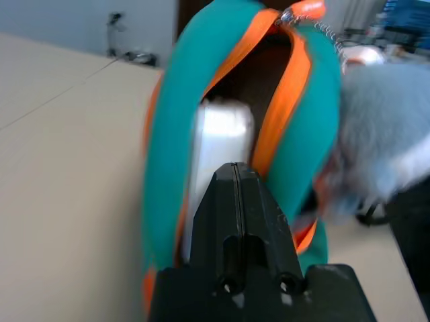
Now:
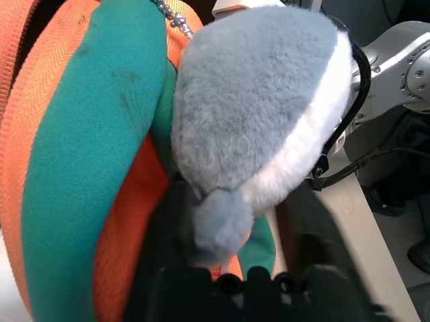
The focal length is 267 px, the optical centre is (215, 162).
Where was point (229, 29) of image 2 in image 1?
[371, 76]
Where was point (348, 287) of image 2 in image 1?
on the gripper
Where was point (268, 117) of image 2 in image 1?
[398, 130]
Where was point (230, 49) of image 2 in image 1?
[373, 87]
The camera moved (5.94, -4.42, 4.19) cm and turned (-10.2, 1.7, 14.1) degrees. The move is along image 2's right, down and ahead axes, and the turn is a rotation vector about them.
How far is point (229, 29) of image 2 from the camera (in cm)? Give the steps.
Same point in image 1: (371, 76)
Lens distortion: small
Without the rotation = (371, 76) rotated by (10.2, -1.7, -14.1) degrees = (341, -16)
Disparity in x = 341 - 229 = 112 px
Pixels from centre = 341 - 215 = 126 px
Depth = (focal length · move right - pixels from centre · move ahead) / disparity = (267 · 5.94 - 126 · 4.19) / 112 = (1585.98 - 527.94) / 112 = 1058.04 / 112 = 9.4 cm
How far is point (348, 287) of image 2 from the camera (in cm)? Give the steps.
Same point in image 1: it moves with the camera, so can't triangulate
Depth ≈ 6.2 cm
